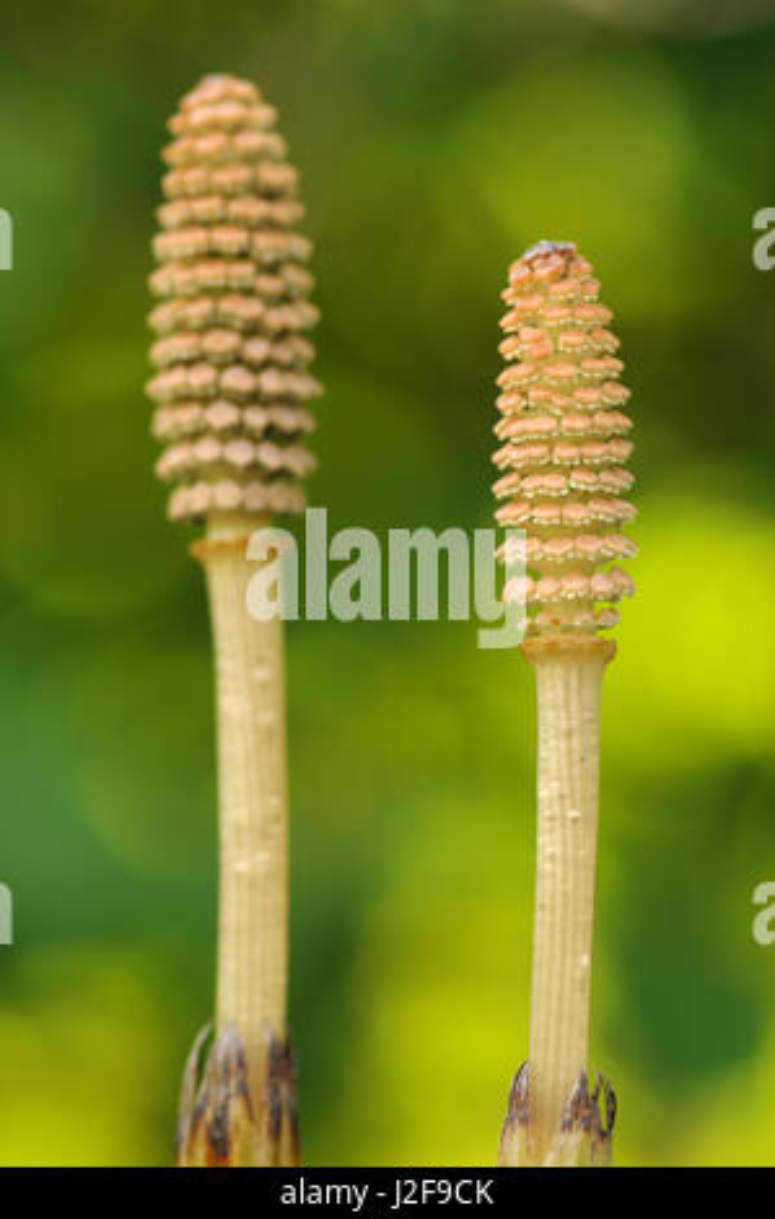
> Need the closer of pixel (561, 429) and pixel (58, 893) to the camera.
Pixel (561, 429)
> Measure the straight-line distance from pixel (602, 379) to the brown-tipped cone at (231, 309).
~24 mm
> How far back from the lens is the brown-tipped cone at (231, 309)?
~150 mm
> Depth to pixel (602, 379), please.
~155 mm
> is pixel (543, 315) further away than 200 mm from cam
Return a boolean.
False
